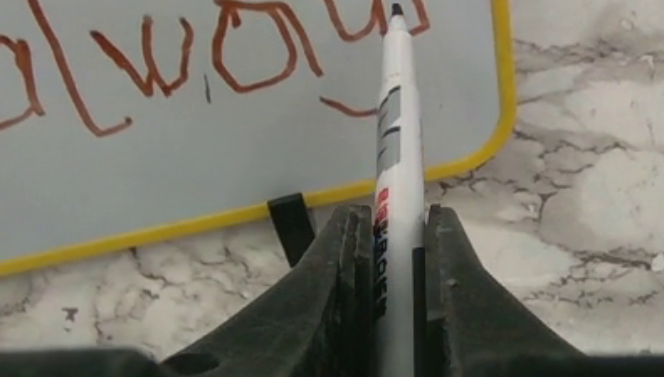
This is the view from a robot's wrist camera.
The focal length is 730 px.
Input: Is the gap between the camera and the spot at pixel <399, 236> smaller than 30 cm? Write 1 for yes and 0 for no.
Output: 1
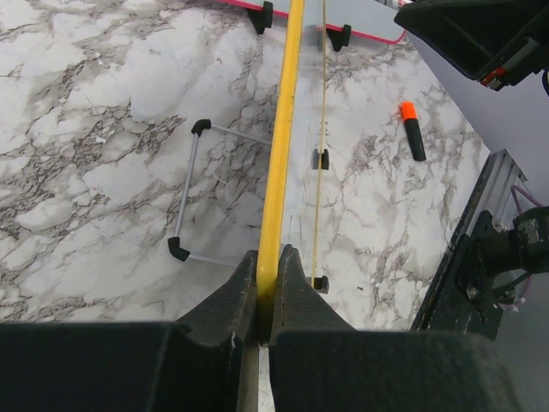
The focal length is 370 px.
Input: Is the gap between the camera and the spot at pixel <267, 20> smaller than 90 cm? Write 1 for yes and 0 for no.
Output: 1
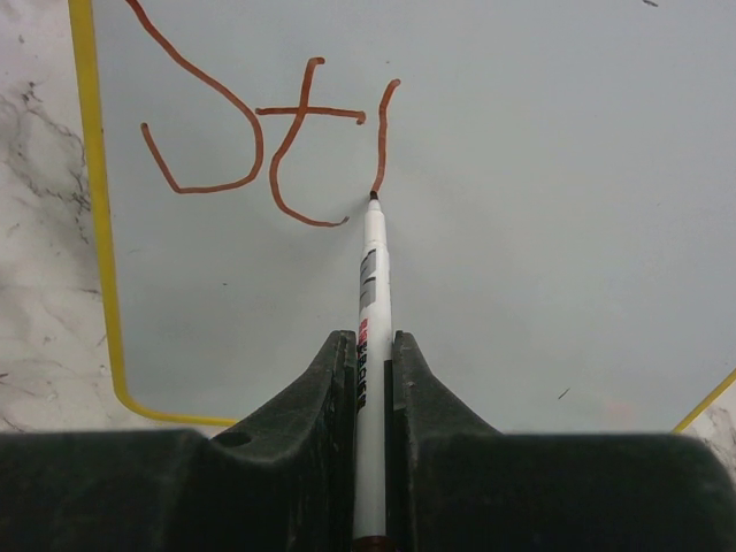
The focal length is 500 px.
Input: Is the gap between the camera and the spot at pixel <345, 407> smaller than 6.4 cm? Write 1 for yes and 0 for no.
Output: 0
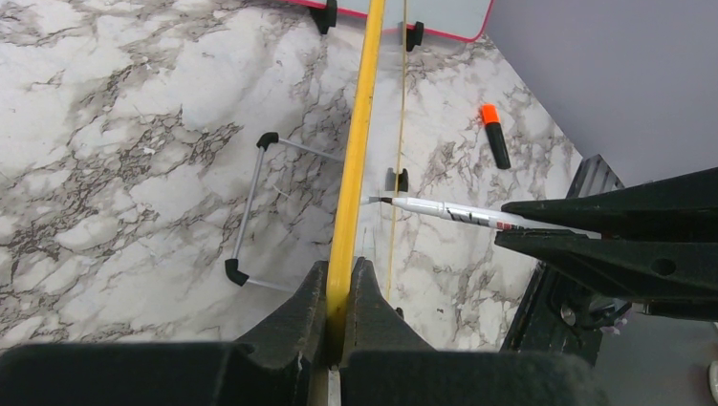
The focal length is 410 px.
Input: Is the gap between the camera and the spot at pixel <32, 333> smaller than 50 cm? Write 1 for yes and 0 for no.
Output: 1
